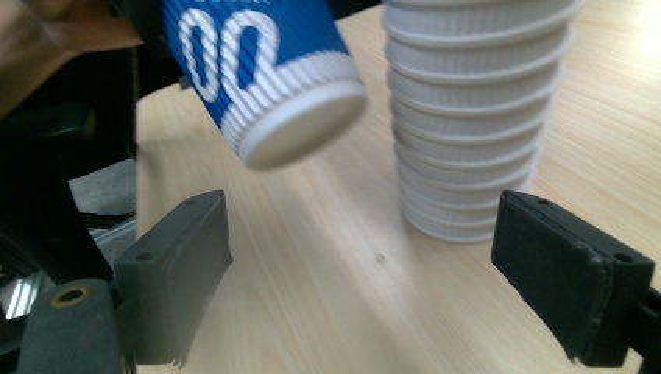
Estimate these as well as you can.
Input: What depth would a depth sensor at the camera report for the held cup @ (258, 74)?
Output: 109 mm
Input: From where this photo was taken, how far away is the point at (69, 231)?
Output: 400 mm
Input: How far off is the point at (194, 228) from whoever took this picture?
Output: 76 mm
